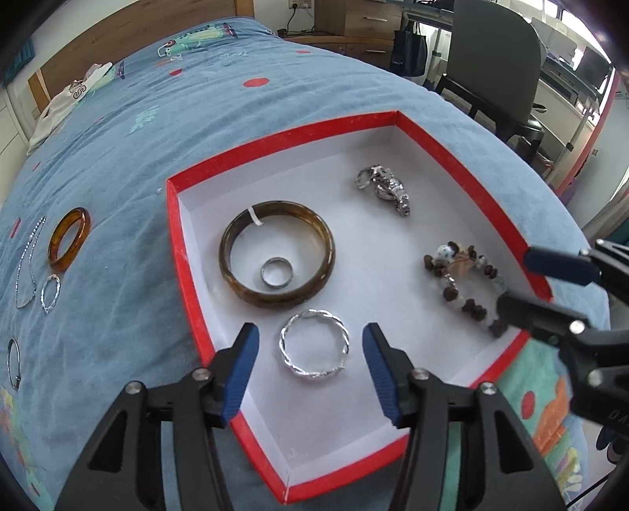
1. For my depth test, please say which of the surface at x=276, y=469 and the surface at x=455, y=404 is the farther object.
surface at x=276, y=469
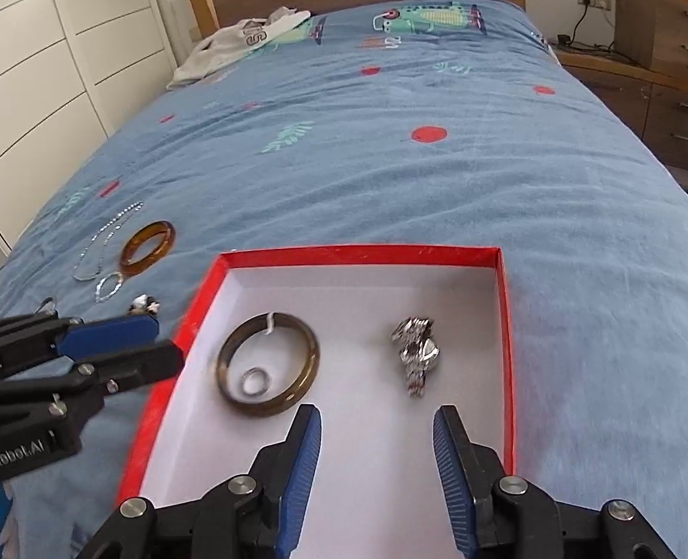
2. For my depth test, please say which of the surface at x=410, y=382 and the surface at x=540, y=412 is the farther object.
surface at x=410, y=382
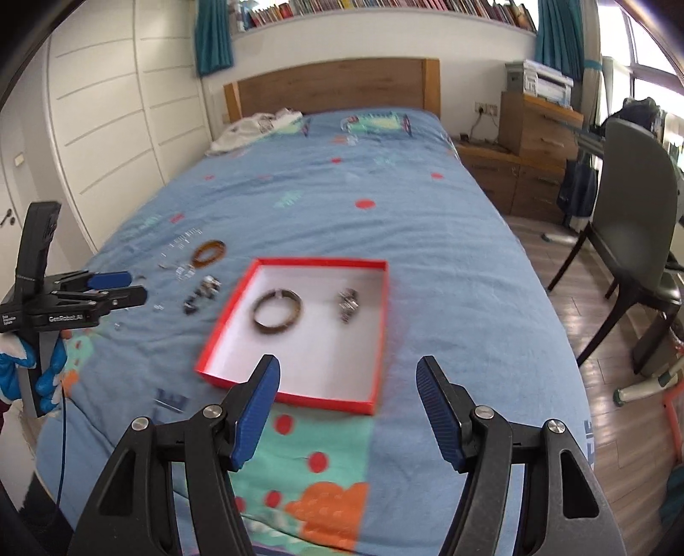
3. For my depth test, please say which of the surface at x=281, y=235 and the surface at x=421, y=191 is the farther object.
surface at x=421, y=191
